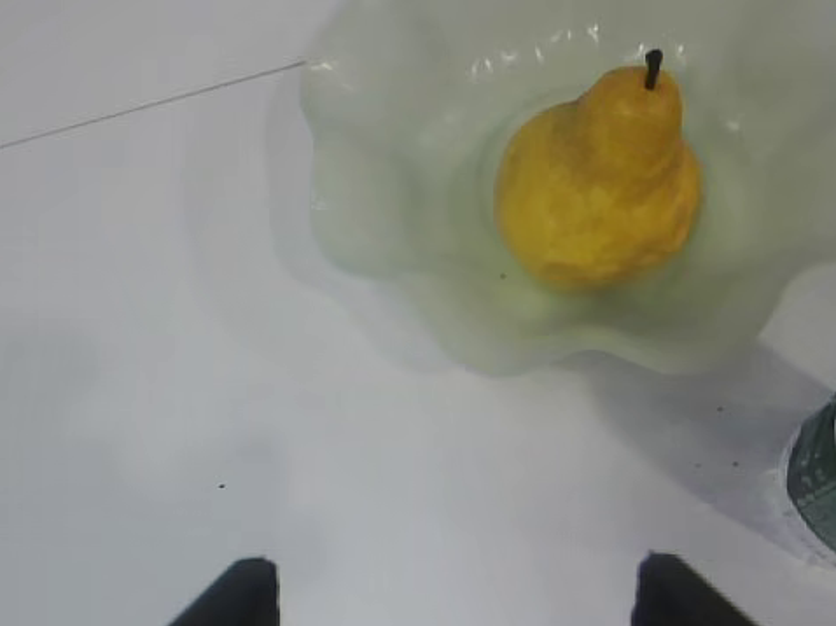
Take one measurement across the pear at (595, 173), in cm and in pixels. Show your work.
Physical size ≈ 6.8 cm
Opposite edges: (560, 103), (645, 272)
Size in pixels = √((645 - 560)² + (272 - 103)²) = 189 px
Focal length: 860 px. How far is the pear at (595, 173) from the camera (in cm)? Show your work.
Depth = focal length · physical size / size in pixels = 860 · 6.8 / 189 = 30.9 cm
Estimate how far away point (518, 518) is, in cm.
32.1
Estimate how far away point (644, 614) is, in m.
0.111
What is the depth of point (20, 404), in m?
0.364
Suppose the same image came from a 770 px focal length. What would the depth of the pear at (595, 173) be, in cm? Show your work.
Depth = focal length · physical size / size in pixels = 770 · 6.8 / 189 = 27.7 cm
